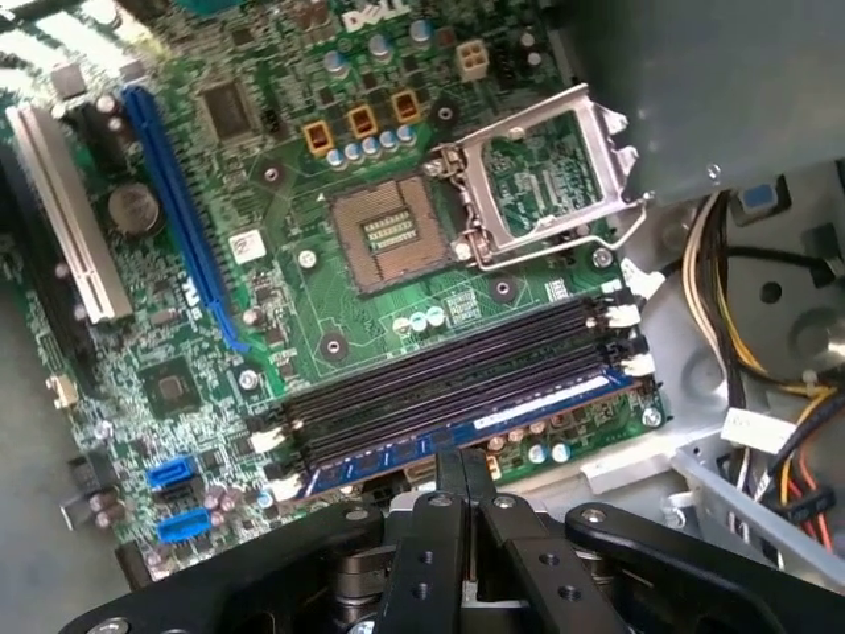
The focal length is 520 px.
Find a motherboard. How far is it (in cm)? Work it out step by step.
Location: (309, 258)
Edges: (23, 310), (632, 159)
Span in the image = sqrt((632 - 23)**2 + (310 - 159)**2) = 627 px
Physical span ~ 25.2 cm
Depth = focal length * physical span / span in the image = 520 * 25.2 / 627 = 20.9 cm
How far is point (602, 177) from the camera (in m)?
0.19
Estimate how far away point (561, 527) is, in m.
0.11
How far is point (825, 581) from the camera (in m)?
0.14
